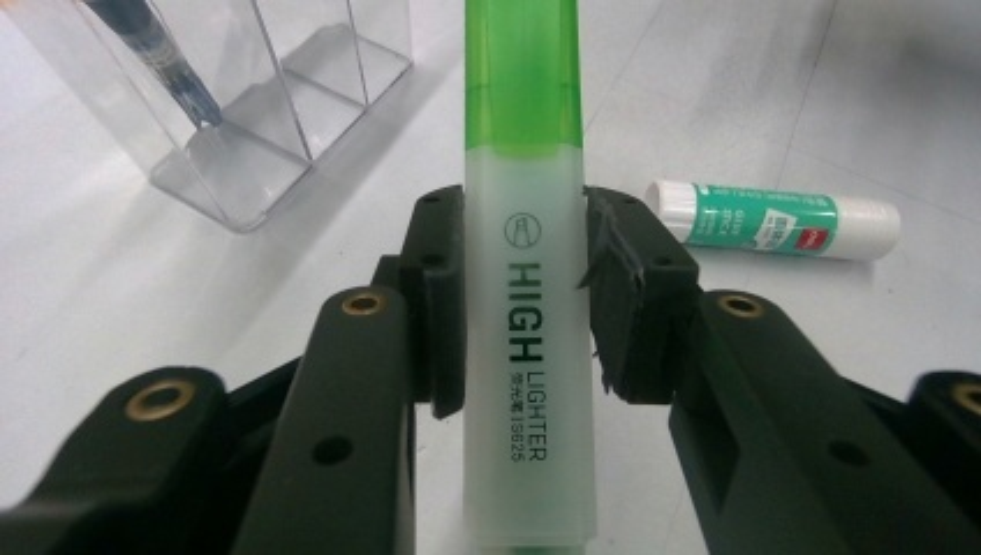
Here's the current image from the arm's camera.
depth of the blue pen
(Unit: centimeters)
Approx. 14.7cm

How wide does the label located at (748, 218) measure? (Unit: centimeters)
Approx. 2.3cm

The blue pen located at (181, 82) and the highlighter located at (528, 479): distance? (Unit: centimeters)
Approx. 14.8cm

